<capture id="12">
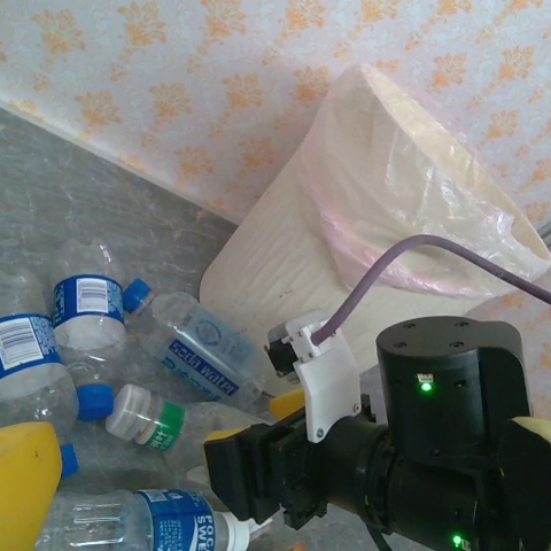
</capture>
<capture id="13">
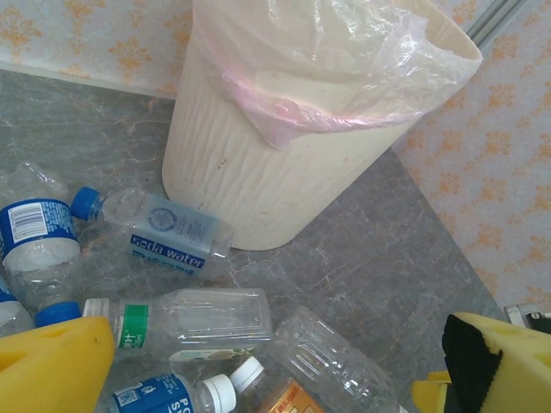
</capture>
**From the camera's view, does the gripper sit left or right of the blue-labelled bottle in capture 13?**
Right

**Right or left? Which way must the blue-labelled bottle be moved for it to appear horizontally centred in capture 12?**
Right

